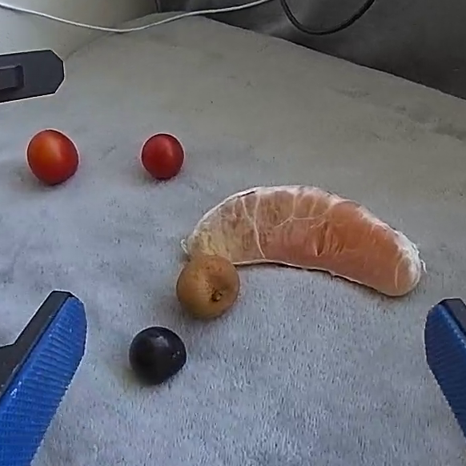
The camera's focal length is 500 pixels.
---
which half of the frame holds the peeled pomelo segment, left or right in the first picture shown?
right

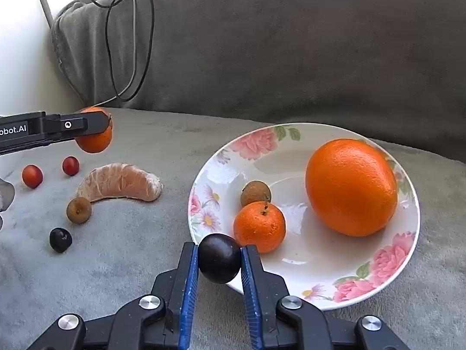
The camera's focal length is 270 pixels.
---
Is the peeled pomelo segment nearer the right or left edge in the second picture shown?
left

